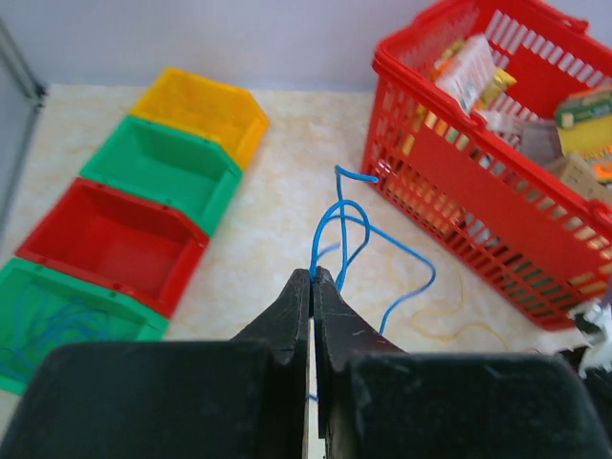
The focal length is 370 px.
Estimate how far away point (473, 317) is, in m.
0.544
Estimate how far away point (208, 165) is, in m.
0.562
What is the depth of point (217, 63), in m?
0.673
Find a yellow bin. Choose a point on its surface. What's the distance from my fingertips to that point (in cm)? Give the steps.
Where the fingertips would meet: at (313, 278), depth ≈ 14.9 cm
Yellow bin: at (187, 102), depth ≈ 62.6 cm
Forward = object depth - fingertip depth = 62.6 - 14.9 = 47.7 cm
Right of the fingertips ≈ -20.8 cm
Down from the fingertips ≈ -23.4 cm
Total distance = sqrt(forward^2 + right^2 + down^2) = sqrt(47.7^2 + (-20.8)^2 + (-23.4)^2) = 57.1 cm
